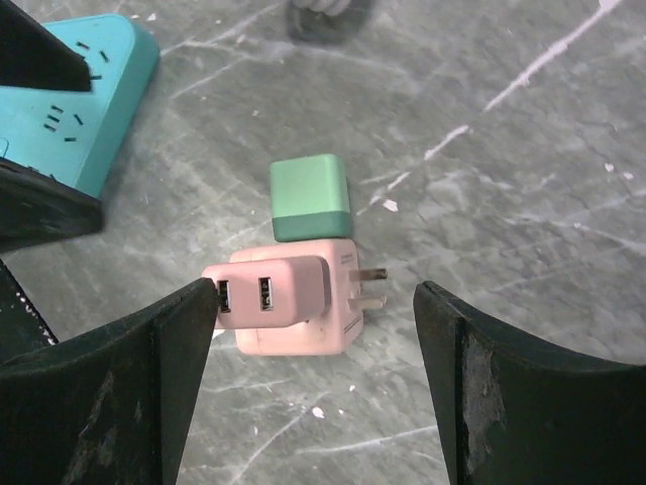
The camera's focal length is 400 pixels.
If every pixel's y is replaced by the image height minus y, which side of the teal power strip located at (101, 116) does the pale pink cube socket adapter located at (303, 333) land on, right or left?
right
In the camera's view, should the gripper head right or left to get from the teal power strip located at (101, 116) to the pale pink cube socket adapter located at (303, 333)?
right
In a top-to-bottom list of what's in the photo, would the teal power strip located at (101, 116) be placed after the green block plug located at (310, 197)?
no
